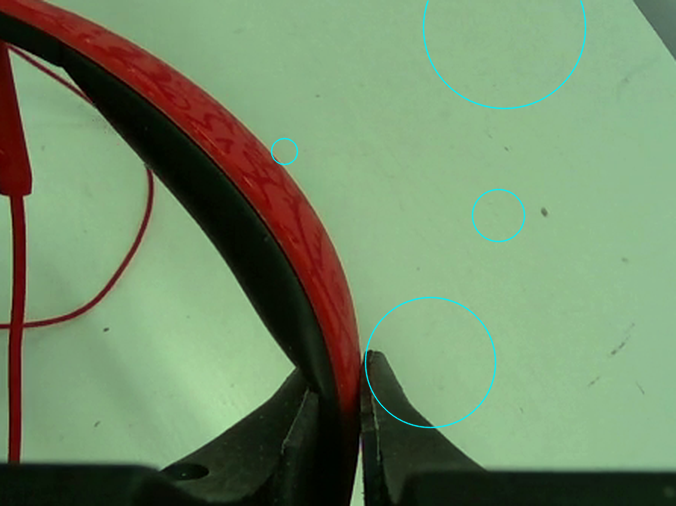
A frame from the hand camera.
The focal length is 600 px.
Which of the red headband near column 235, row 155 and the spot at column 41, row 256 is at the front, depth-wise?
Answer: red headband near column 235, row 155
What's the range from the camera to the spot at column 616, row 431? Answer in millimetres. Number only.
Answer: 390
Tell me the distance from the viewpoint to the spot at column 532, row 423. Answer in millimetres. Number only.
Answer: 378
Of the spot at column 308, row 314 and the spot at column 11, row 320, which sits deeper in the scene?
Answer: spot at column 11, row 320
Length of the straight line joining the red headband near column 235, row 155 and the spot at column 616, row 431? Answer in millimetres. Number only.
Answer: 377
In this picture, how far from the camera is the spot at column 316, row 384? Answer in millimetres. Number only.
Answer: 112
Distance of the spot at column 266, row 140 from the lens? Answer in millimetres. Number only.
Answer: 404
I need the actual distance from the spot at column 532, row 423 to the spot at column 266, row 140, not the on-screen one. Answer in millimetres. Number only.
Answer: 258
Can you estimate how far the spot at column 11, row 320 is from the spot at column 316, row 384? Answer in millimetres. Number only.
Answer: 273
